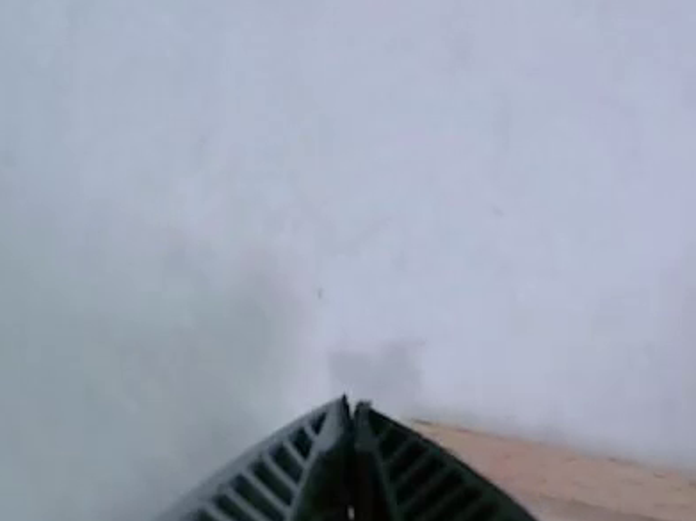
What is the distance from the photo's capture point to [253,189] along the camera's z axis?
0.502 feet

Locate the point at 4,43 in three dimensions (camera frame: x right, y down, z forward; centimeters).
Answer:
(-6.3, -4.0, 15.4)

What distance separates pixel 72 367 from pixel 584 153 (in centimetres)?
10.5

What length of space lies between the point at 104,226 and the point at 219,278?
0.02 meters

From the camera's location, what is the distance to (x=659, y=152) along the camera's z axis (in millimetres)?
160

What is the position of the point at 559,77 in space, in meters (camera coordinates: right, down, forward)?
(0.042, -0.036, 0.160)

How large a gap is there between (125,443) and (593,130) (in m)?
0.11

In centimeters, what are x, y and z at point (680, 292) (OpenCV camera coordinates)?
(6.5, 0.6, 15.6)

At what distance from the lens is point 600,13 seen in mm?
163

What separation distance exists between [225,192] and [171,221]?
0.036 feet

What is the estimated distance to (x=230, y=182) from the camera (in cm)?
15.3

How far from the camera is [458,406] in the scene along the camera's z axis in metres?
0.15

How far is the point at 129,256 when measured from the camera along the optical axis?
0.15 meters

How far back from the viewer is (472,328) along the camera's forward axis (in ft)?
0.50

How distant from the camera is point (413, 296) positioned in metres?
0.15

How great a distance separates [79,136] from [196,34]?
29 millimetres

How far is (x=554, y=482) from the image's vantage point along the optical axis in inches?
5.71
